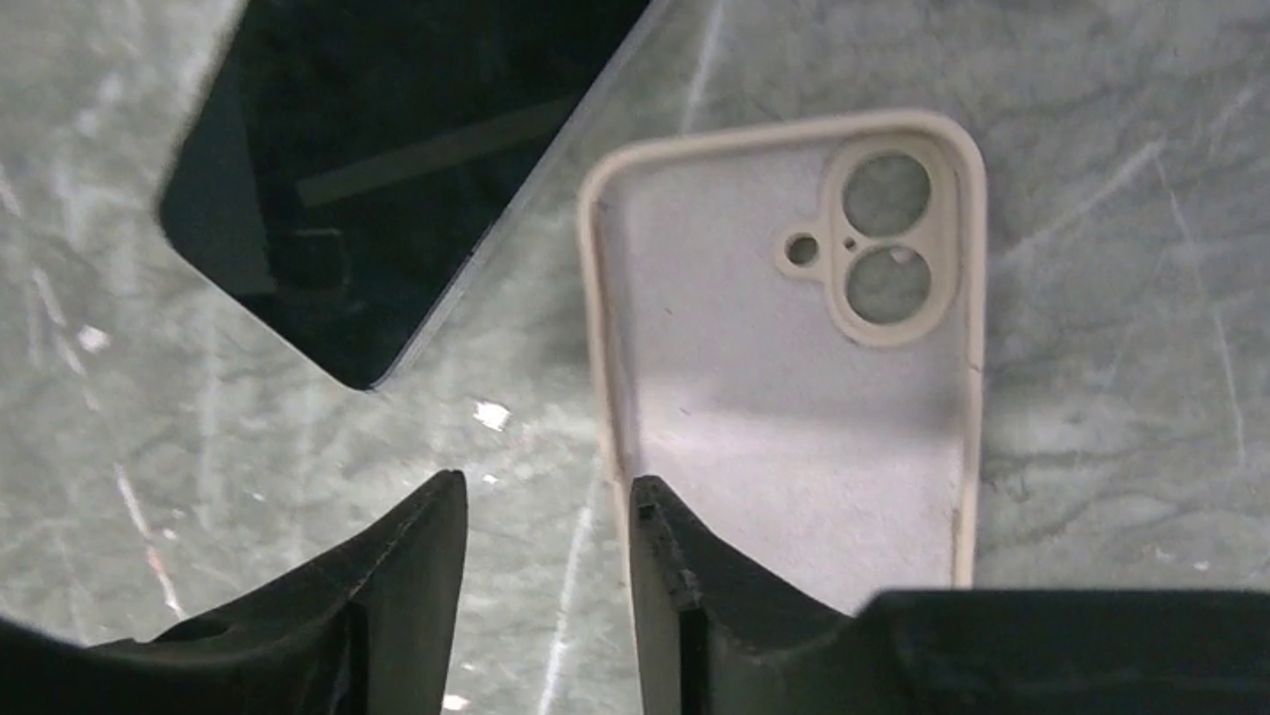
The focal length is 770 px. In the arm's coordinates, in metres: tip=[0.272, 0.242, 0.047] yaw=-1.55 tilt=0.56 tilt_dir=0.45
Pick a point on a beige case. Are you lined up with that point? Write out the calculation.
Beige case: pixel (786, 311)
Spot straight below the gripper: (593, 417)
Error right in the image ≈ 0.043 m
Error up in the image ≈ 0.028 m
Image right, in the arm's axes = (cos(yaw), sin(yaw)) = (cos(-1.55), sin(-1.55)) = (0.021, -1.000)
Image up, in the arm's axes = (-sin(yaw), cos(yaw)) = (1.000, 0.021)
Move = error right * image right + error up * image up = 0.043 * (0.021, -1.000) + 0.028 * (1.000, 0.021) = (0.029, -0.042) m
Goal = tip + move = (0.272, 0.242) + (0.029, -0.042) = (0.301, 0.200) m
Distance to move = sqrt(0.029^2 + (-0.042)^2) = 0.051 m
Lined up (within 0.02 m)? 0.051 >= 0.02, so no
